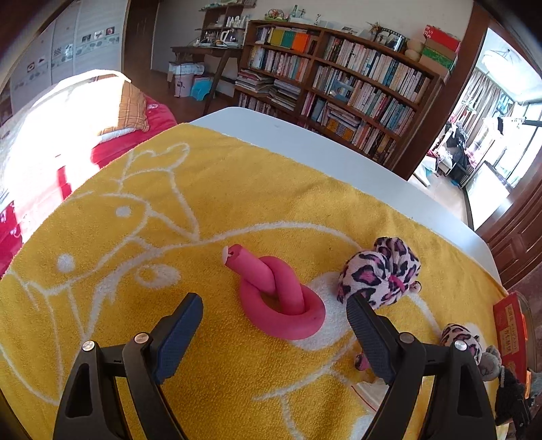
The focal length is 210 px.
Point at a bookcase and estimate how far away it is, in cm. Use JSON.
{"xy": [345, 87], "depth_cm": 107.1}
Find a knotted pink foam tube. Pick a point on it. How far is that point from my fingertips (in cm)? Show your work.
Where the fingertips would meet: pixel (274, 292), depth ≈ 13.1 cm
Knotted pink foam tube: pixel (270, 275), depth ≈ 13.1 cm
Forward = object depth − fingertip depth = 13.1 − 13.1 = 0.0 cm
Right of the fingertips ≈ -0.2 cm
Down from the fingertips ≈ -1.1 cm
Straight-line distance = √(forward² + right² + down²) = √(0.0² + (-0.2)² + (-1.1)²) = 1.1 cm
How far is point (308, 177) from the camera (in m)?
0.254
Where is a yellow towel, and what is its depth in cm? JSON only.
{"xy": [140, 237], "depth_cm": 14.3}
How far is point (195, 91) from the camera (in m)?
1.998
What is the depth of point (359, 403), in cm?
10.4
